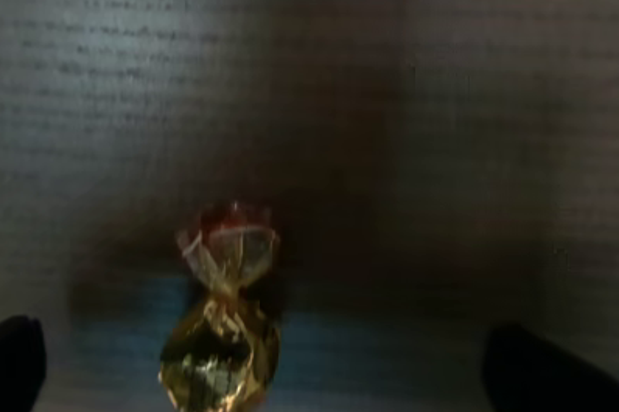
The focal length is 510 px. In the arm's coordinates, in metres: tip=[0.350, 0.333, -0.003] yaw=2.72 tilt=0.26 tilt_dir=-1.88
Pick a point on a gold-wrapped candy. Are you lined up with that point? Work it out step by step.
Gold-wrapped candy: at (221, 344)
Where the gripper would land: (270, 321)
Error right in the image ≈ -0.009 m
Error up in the image ≈ 0.000 m
Image right, in the arm's axes = (cos(yaw), sin(yaw)) = (cos(2.72), sin(2.72)) = (-0.912, 0.409)
Image up, in the arm's axes = (-sin(yaw), cos(yaw)) = (-0.409, -0.912)
Move = error right × image right + error up × image up = -0.009 × (-0.912, 0.409) + 0.000 × (-0.409, -0.912) = (0.008, -0.004) m
Target = tip + move = (0.350, 0.333) + (0.008, -0.004) = (0.358, 0.329) m
Distance to move = √(0.008² + (-0.004)²) = 0.009 m
Lined up (within 0.02 m)? 0.009 < 0.02, so yes
